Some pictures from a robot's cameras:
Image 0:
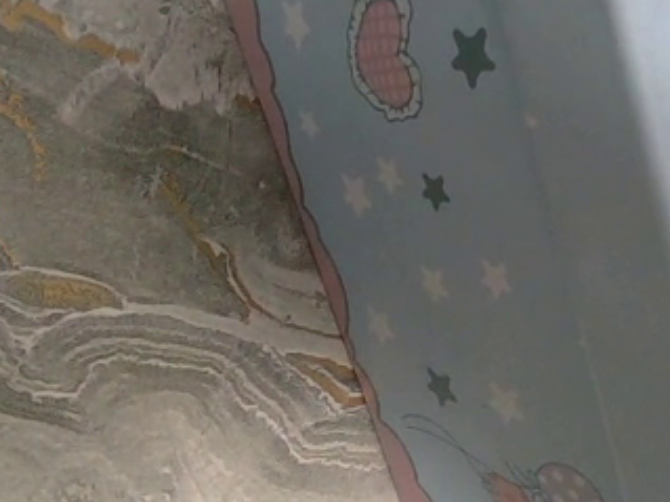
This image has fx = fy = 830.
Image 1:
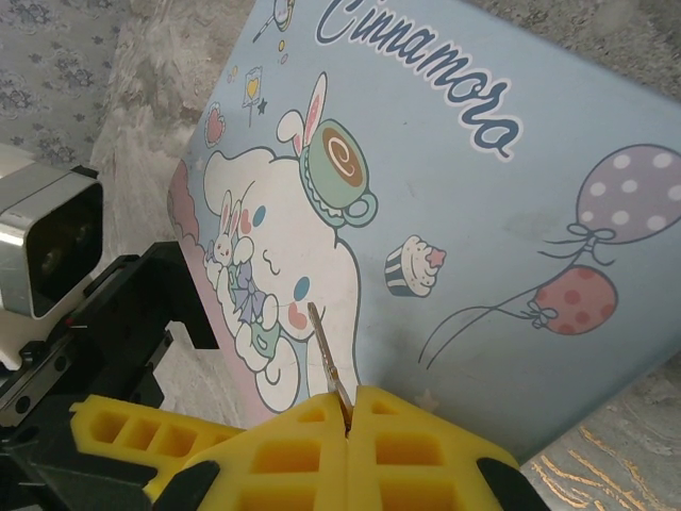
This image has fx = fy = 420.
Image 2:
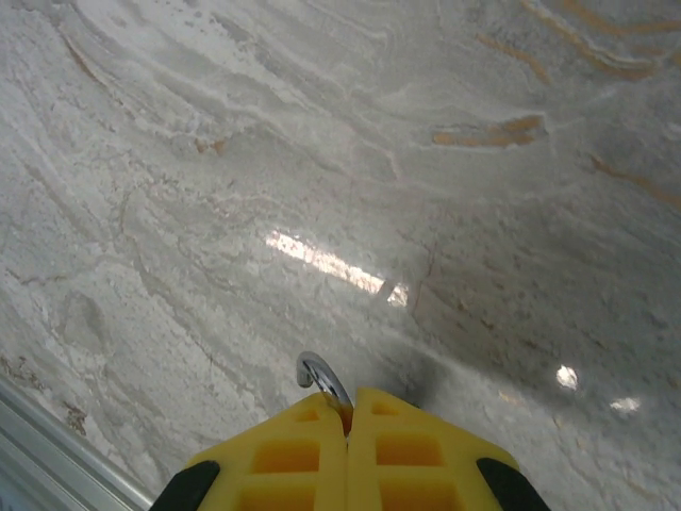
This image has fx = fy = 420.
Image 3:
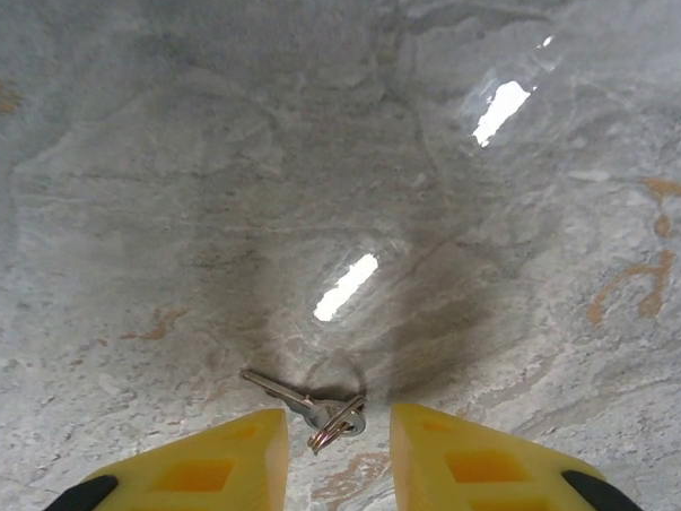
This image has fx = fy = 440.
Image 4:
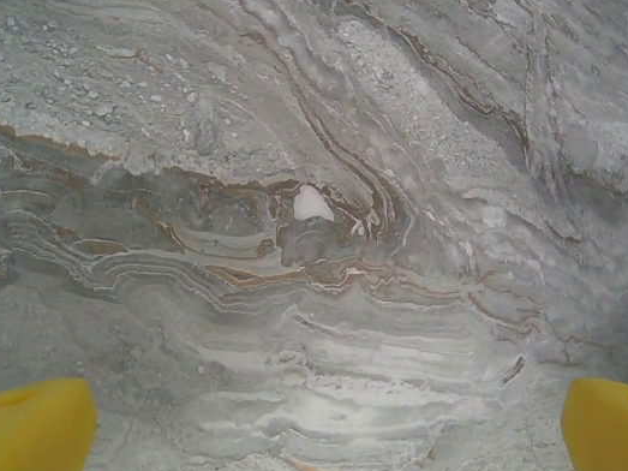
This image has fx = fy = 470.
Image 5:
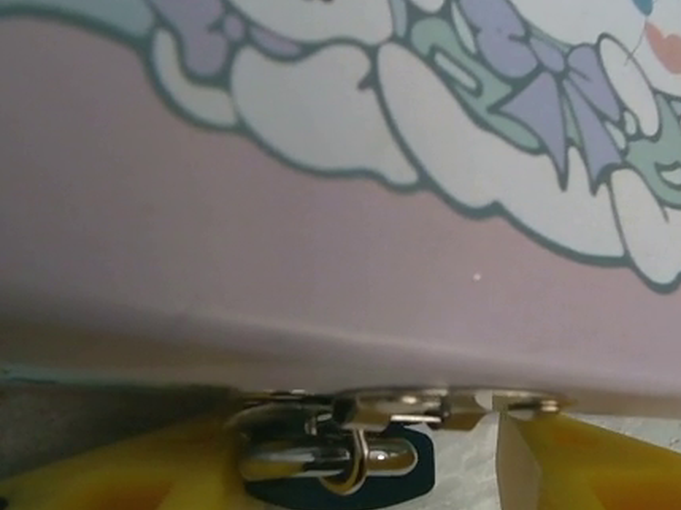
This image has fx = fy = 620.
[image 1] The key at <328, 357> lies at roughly 11 centimetres from the camera.
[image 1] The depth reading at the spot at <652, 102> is 7 centimetres.
